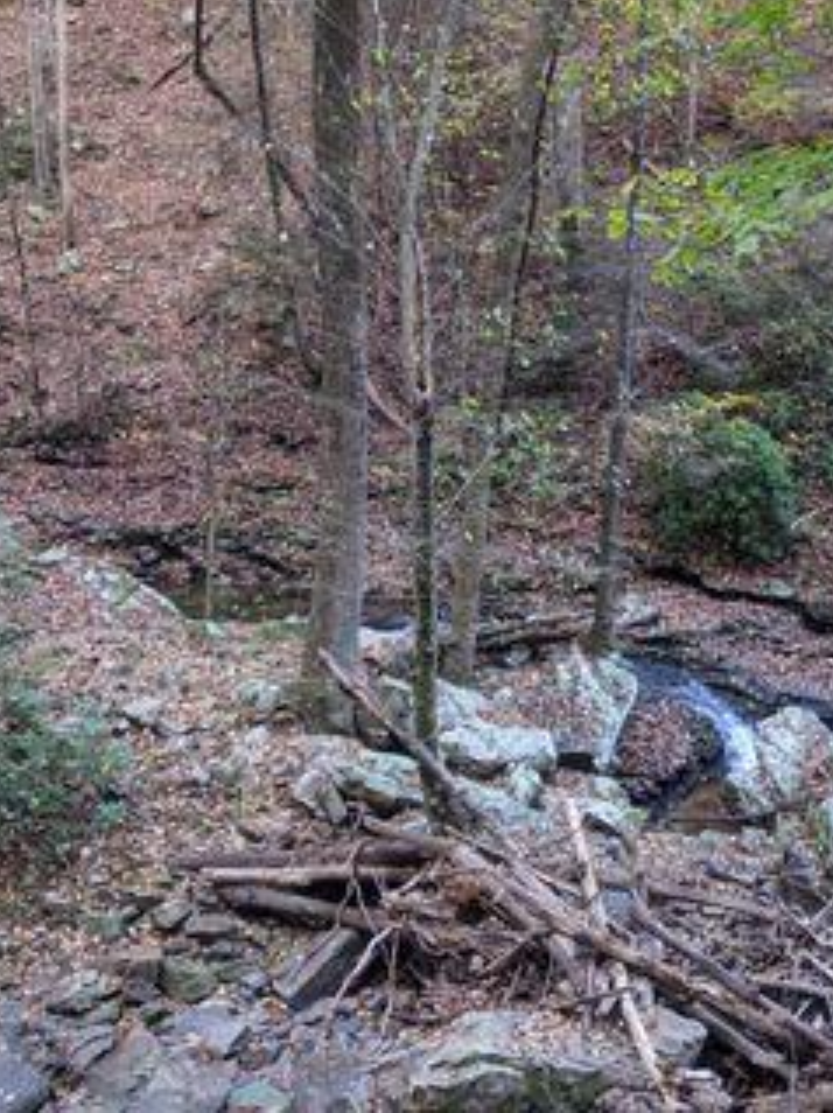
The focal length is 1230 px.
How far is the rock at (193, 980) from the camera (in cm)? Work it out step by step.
Edges: (160, 980), (218, 980)
Real size ≈ 24.6 cm
Apparent size = 218 − 160 = 58 px
Distance from the camera = focal length × real size / apparent size = 1230 × 24.6 / 58 = 521.7 cm
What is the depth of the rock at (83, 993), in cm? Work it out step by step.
Edges: (45, 1007), (121, 979)
Real size ≈ 33.7 cm
Apparent size = √((121 − 45)² + (1007 − 979)²) = 81 px
Distance from the camera = focal length × real size / apparent size = 1230 × 33.7 / 81 = 511.7 cm
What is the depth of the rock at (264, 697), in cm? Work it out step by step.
Edges: (236, 700), (292, 700)
Real size ≈ 37.3 cm
Apparent size = 292 − 236 = 56 px
Distance from the camera = focal length × real size / apparent size = 1230 × 37.3 / 56 = 819.3 cm
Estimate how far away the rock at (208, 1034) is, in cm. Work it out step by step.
Edges: (165, 1032), (249, 1031)
Real size ≈ 33.5 cm
Apparent size = √((249 − 165)² + (1032 − 1031)²) = 84 px
Distance from the camera = focal length × real size / apparent size = 1230 × 33.5 / 84 = 490.5 cm
